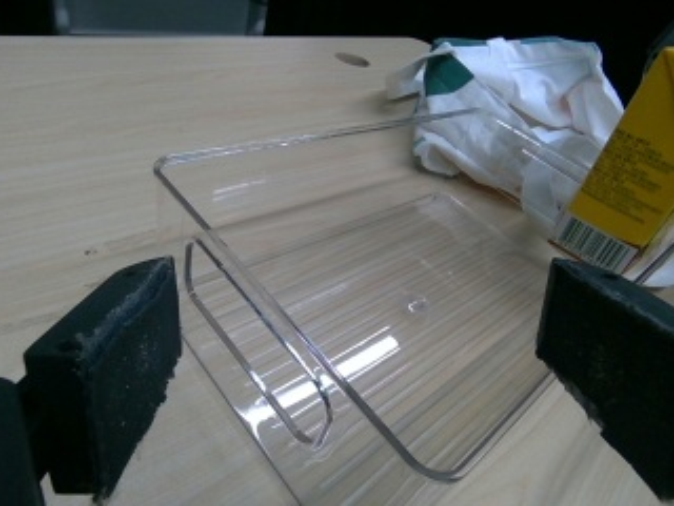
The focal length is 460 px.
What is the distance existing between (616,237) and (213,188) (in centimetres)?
23.9

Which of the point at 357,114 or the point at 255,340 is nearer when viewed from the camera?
the point at 255,340

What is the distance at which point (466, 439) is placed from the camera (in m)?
0.21

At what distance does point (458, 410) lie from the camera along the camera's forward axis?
0.22 m

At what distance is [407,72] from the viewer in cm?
45.6

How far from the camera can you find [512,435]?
22.0 cm

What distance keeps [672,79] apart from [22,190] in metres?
0.33

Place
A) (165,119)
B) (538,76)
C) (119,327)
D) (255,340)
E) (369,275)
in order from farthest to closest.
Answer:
(538,76)
(165,119)
(369,275)
(255,340)
(119,327)

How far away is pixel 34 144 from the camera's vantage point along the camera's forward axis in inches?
11.49

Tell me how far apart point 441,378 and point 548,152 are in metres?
0.23

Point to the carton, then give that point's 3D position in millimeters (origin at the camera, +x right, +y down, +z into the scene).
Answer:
[664,148], at (144, -46, 205)

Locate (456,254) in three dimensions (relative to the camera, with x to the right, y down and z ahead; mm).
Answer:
(84, 1, 326)

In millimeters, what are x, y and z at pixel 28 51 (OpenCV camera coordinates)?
(-272, -177, 387)

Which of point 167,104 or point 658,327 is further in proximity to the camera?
point 167,104

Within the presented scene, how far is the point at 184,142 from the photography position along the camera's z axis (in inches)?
13.49

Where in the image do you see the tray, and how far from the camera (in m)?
[380,317], 0.258 m

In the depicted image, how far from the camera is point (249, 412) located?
19.2 centimetres

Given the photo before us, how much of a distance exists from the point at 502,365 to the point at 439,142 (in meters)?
0.21

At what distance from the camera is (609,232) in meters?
0.23
